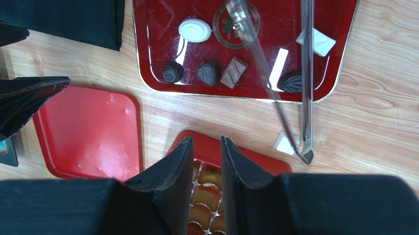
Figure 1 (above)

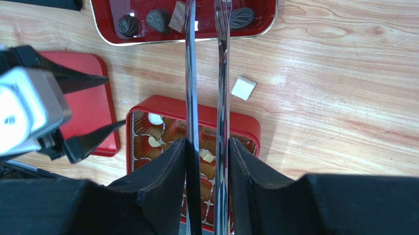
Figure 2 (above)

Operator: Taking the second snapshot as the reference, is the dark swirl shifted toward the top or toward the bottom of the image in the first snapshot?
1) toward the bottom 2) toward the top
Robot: 1)
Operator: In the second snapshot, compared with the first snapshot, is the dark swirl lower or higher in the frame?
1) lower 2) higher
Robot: 2)
